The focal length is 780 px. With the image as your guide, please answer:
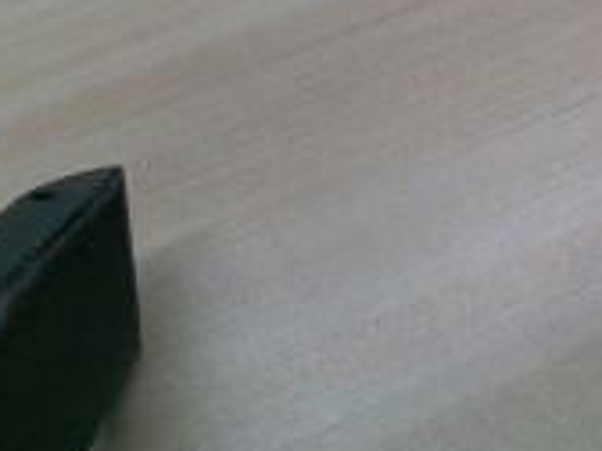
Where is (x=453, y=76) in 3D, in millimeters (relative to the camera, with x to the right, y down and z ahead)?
(24, -24, 121)

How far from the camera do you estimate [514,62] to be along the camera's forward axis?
4.78 inches

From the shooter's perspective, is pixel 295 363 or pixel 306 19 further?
pixel 306 19

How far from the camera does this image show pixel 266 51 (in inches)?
4.94

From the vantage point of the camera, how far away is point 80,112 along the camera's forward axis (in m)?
0.12

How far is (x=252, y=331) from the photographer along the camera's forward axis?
107 mm

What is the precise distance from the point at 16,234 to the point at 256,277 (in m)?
0.04

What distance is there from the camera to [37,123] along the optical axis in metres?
0.12

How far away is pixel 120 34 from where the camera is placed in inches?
5.08

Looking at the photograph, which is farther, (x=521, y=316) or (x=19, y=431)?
(x=521, y=316)

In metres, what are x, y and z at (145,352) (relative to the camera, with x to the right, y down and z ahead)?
(-0.020, 0.017, 0.107)

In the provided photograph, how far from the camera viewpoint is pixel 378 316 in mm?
106

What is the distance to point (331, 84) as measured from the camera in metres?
0.12

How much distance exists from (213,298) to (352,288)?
19 mm

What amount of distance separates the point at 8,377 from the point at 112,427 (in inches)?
1.54

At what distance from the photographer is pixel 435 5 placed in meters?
0.13

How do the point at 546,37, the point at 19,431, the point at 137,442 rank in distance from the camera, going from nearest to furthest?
the point at 19,431, the point at 137,442, the point at 546,37

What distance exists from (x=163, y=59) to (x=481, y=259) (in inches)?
2.36

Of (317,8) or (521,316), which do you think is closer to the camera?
(521,316)

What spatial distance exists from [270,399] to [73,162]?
47mm

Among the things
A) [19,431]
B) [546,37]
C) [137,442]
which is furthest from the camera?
[546,37]

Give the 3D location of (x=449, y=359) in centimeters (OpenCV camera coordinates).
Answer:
(2.0, 1.8, 10.3)
